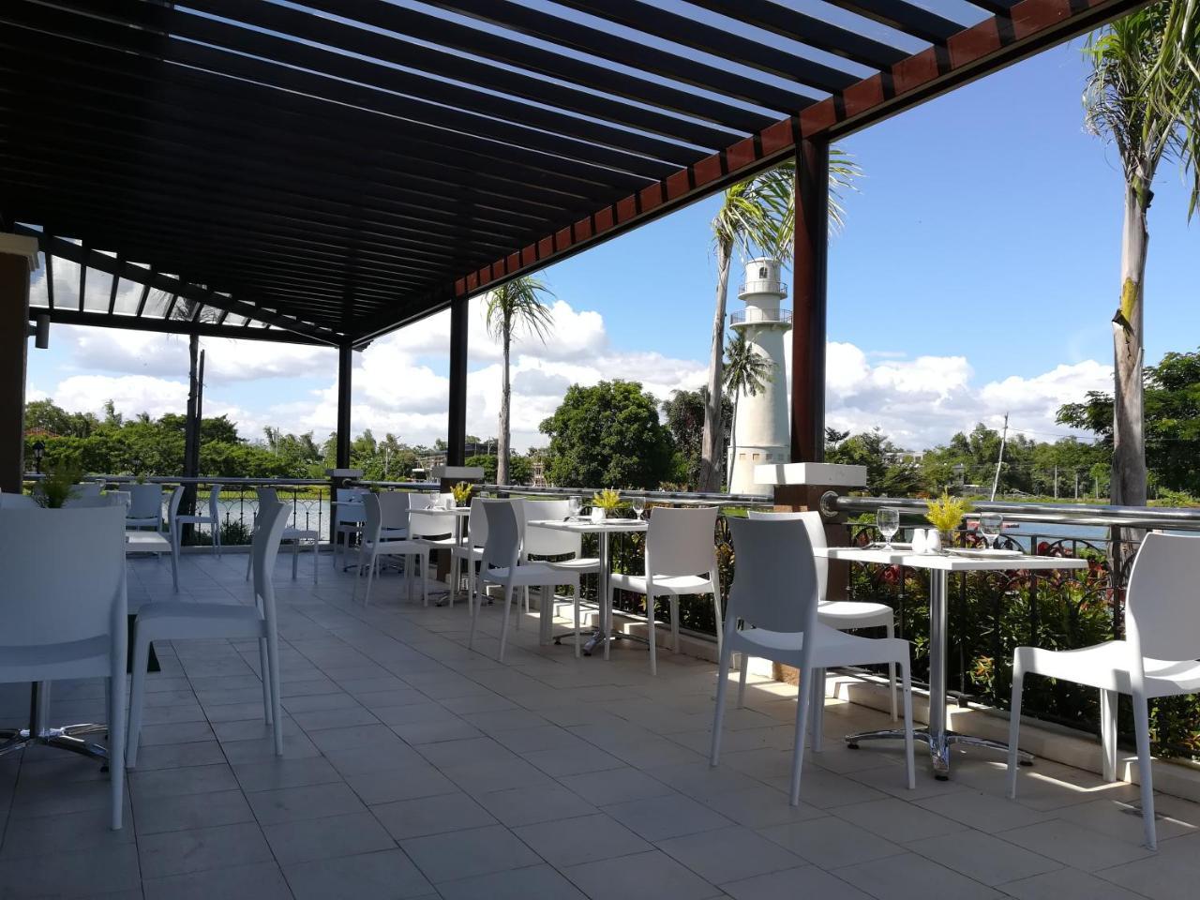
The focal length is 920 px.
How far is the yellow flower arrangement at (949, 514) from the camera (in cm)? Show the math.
Endpoints: (926, 508), (969, 508)
Actual size: about 16.0 cm
Size in pixels = 969 - 926 = 43 px
Distance from the camera = focal length * actual size / size in pixels = 920 * 16.0 / 43 = 342.3 cm
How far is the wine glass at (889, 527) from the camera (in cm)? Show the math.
Endpoints: (887, 506), (888, 549)
Actual size: about 16.3 cm
Size in pixels = sqrt((888 - 887)^2 + (549 - 506)^2) = 43 px
Distance from the camera = focal length * actual size / size in pixels = 920 * 16.3 / 43 = 348.7 cm
